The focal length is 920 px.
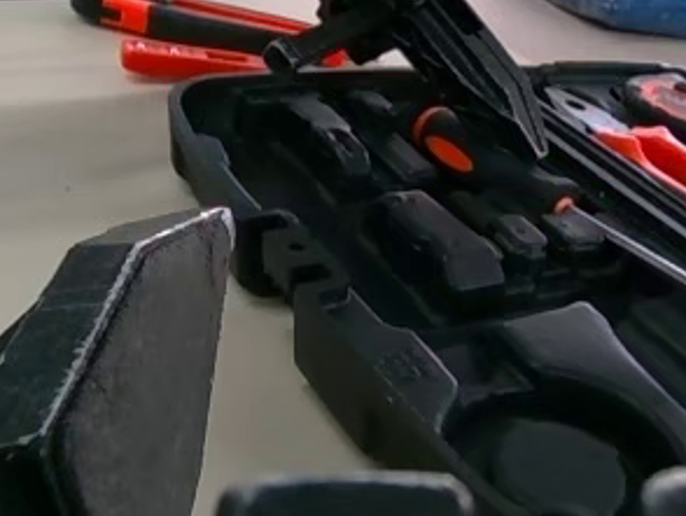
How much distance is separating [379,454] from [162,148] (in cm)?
17.2

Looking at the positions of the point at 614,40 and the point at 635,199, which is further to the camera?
the point at 614,40

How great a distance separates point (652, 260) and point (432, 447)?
120 millimetres

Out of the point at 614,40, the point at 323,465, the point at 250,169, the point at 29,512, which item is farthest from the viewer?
the point at 614,40

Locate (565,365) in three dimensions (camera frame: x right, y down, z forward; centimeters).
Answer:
(5.8, 2.8, 23.4)

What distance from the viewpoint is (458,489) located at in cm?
5.4

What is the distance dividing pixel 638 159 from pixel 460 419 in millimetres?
141

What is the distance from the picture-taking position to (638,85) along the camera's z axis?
42.8 centimetres

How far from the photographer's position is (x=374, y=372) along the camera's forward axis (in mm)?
221

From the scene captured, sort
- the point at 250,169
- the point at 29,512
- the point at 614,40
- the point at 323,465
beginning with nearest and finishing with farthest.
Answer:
the point at 29,512
the point at 323,465
the point at 250,169
the point at 614,40

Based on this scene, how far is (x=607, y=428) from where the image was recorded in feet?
0.75

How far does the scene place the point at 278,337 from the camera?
281 mm

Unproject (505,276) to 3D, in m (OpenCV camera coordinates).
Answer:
(0.048, 0.005, 0.271)

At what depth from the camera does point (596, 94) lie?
1.382 feet

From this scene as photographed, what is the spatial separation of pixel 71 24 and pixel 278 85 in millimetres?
154

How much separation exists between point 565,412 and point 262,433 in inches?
3.12

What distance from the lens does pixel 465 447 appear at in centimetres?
21.8

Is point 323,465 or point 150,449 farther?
point 323,465

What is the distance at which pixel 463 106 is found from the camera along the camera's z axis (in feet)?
1.12

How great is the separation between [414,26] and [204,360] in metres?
0.26

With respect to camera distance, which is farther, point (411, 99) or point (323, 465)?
point (411, 99)

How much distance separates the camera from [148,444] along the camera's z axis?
76mm

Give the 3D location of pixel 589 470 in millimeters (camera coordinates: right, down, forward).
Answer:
(59, 51, 219)
